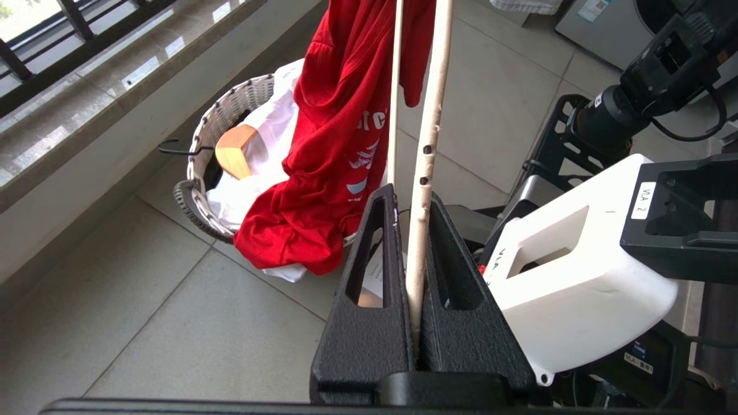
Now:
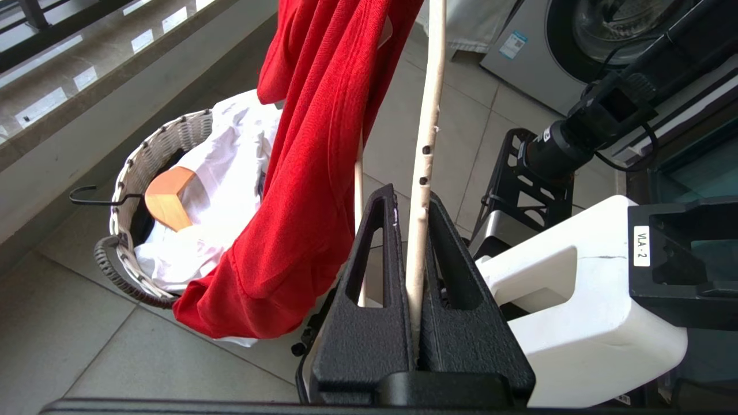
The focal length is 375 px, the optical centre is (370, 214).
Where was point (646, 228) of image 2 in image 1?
[652, 184]
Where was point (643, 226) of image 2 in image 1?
[650, 182]
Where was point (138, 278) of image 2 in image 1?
[207, 216]
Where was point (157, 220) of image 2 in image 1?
[224, 169]
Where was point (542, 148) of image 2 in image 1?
[592, 114]
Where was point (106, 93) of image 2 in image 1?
[190, 60]
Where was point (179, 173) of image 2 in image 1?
[244, 130]
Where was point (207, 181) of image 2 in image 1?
[267, 138]
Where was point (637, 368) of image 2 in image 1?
[627, 316]
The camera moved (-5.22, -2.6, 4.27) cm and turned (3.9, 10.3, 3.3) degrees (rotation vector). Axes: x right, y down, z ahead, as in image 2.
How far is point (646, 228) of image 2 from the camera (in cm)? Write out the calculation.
In image 1: (652, 184)
Lens distortion: small
Corrected for the turn = (652, 184) rotated by (-3.9, -10.3, -3.3) degrees = (556, 199)
Disparity in x = 556 - 646 = -90 px
Pixels from centre = 556 - 370 = 186 px
Depth = (focal length * move right - pixels from centre * move ahead) / disparity = (375 * (-5.22) - 186 * 4.27) / (-90) = (-1957.5 - 794.22) / (-90) = -2751.72 / (-90) = 30.6 cm
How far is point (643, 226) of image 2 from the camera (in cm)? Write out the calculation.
In image 1: (650, 182)
Lens distortion: small
Corrected for the turn = (650, 182) rotated by (-3.9, -10.3, -3.3) degrees = (554, 197)
Disparity in x = 554 - 643 = -89 px
Pixels from centre = 554 - 370 = 184 px
Depth = (focal length * move right - pixels from centre * move ahead) / disparity = (375 * (-5.22) - 184 * 4.27) / (-89) = (-1957.5 - 785.68) / (-89) = -2743.18 / (-89) = 30.8 cm
